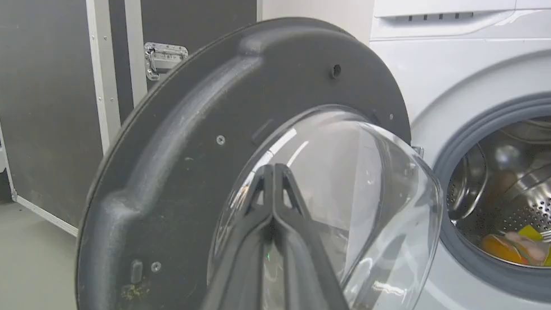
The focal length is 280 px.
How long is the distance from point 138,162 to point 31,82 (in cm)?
98.9

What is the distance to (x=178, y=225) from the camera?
191 millimetres

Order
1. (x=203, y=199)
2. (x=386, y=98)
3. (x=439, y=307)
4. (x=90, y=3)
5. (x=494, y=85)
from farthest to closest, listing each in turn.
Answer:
(x=90, y=3)
(x=439, y=307)
(x=494, y=85)
(x=386, y=98)
(x=203, y=199)

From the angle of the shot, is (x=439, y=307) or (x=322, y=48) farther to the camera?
(x=439, y=307)

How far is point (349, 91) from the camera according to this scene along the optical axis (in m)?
0.293

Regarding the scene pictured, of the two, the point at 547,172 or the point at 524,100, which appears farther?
the point at 547,172

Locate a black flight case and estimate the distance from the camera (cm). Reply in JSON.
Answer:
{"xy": [47, 72], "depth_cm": 78.7}

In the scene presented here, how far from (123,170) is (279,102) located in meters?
0.132

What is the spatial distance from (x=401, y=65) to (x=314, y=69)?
31.4 cm

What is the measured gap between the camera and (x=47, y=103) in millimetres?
830

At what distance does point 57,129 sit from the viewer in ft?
2.716

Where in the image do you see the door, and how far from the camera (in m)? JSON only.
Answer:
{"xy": [171, 156], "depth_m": 0.186}

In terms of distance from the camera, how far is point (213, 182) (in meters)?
0.206

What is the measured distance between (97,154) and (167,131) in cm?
67.3

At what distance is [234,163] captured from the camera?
21.7 cm

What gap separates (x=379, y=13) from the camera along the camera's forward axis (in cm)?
56.2

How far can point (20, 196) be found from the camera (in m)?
1.111

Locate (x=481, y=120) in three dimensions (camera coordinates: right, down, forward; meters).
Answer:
(0.332, -0.055, 0.434)

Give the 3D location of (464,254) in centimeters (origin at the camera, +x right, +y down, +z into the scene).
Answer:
(34.1, 18.0, 48.4)
